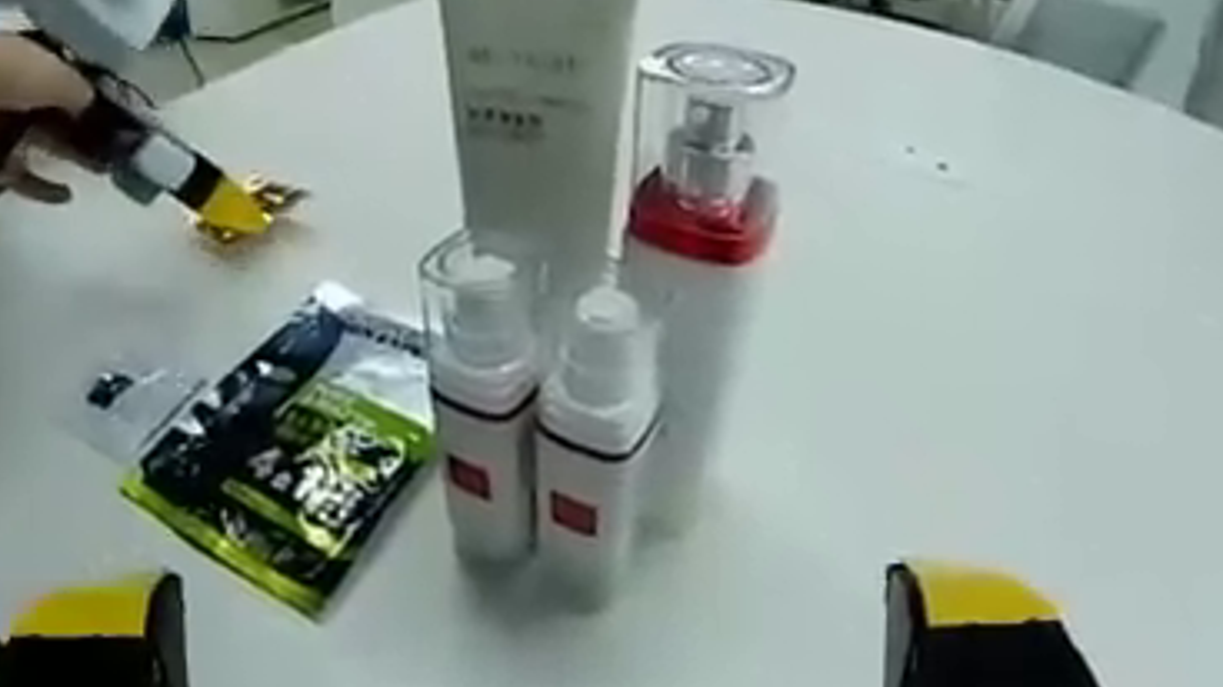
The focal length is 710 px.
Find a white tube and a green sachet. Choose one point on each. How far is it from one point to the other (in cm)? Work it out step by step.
White tube: at (541, 101), depth ≈ 19.6 cm
Green sachet: at (278, 441), depth ≈ 27.8 cm
Difference across the image ≈ 16.3 cm
Depth difference = 27.8 - 19.6 = 8.2 cm
Total distance = sqrt(difference across the image^2 + depth difference^2) = sqrt(16.3^2 + 8.2^2) = 18.2 cm
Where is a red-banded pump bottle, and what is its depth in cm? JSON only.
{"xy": [698, 265], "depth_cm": 18.5}
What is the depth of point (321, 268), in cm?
39.7
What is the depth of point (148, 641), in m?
0.08
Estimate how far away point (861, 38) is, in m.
0.85
